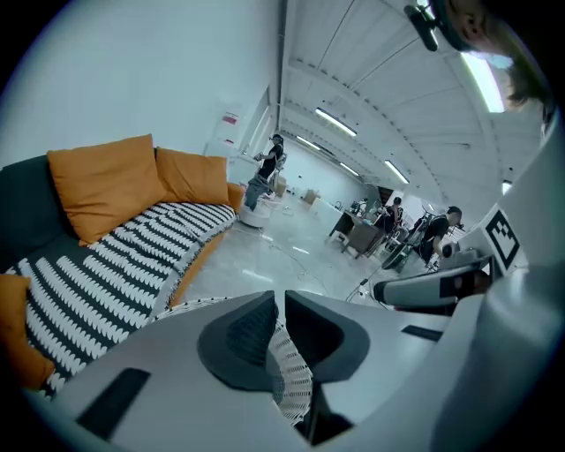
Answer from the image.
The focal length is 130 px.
The distance of the surface at x=351, y=285 from the surface at x=233, y=252 is about 5 ft.
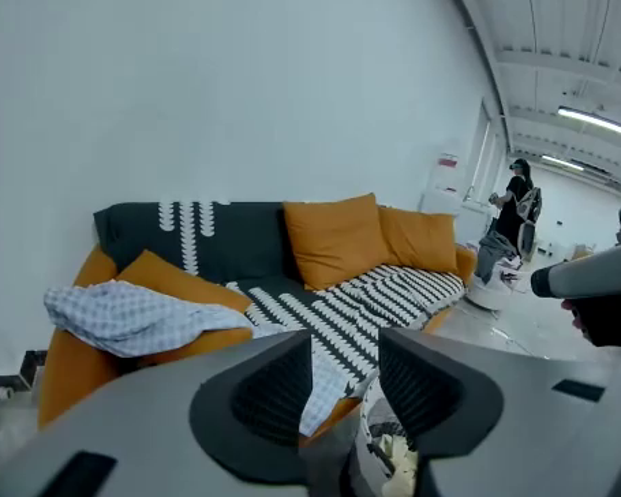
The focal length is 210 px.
The distance of the surface at x=434, y=138 from the surface at x=399, y=325 is about 5 ft.
